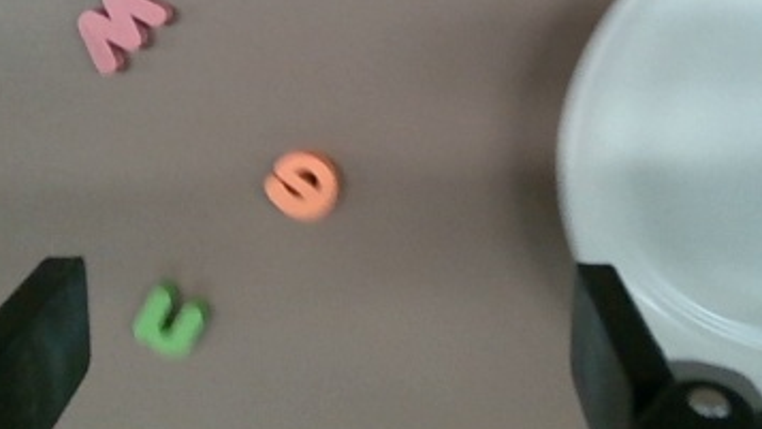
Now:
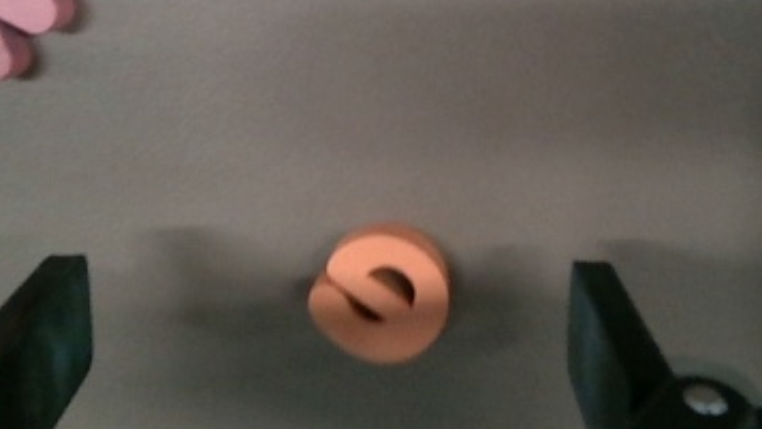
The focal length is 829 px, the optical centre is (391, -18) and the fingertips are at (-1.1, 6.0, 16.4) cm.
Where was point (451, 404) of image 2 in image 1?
[338, 238]
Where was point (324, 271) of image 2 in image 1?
[273, 172]
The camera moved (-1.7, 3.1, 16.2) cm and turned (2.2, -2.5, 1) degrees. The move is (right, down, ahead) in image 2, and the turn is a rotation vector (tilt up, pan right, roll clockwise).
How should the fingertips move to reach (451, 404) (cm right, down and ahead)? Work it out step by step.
Same point in image 1: (338, 238)
Lens distortion: small
With the camera's turn undone = (338, 238) rotated by (-2.2, 2.5, -1) degrees = (379, 273)
Shift in y = 273 − 404 = -131 px
Pixels from centre = 273 − (-18) = 291 px
Depth = (focal length × move down − pixels from centre × move ahead) ÷ shift = (829 × 3.1 − 291 × 16.2) ÷ (-131) = (2569.9 − 4714.2) ÷ (-131) = -2144.3 ÷ (-131) = 16.4 cm
Right of the camera = (x − centre x) × depth ÷ focal length = (451 − 391) × 16.4 ÷ 829 = 1.2 cm
Down from the camera = (y − centre y) × depth ÷ focal length = (404 − (-18)) × 16.4 ÷ 829 = 8.3 cm
Offset = (right, down, depth) − fingertips = (1.2, 8.3, 16.4) − (-1.1, 6.0, 16.4) = (2.3, 2.3, 0.0) cm
Between the fingers? no
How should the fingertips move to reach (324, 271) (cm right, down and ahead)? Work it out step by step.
Same point in image 1: (273, 172)
Lens distortion: small
With the camera's turn undone = (273, 172) rotated by (-2.2, 2.5, -1) degrees = (312, 206)
Shift in y = 206 − 271 = -65 px
Pixels from centre = 206 − (-18) = 224 px
Depth = (focal length × move down − pixels from centre × move ahead) ÷ shift = (829 × 3.1 − 224 × 16.2) ÷ (-65) = (2569.9 − 3628.8) ÷ (-65) = -1058.9 ÷ (-65) = 16.3 cm
Right of the camera = (x − centre x) × depth ÷ focal length = (324 − 391) × 16.3 ÷ 829 = -1.3 cm
Down from the camera = (y − centre y) × depth ÷ focal length = (271 − (-18)) × 16.3 ÷ 829 = 5.7 cm
Offset = (right, down, depth) − fingertips = (-1.3, 5.7, 16.3) − (-1.1, 6.0, 16.4) = (-0.2, -0.3, -0.1) cm
Between the fingers? yes
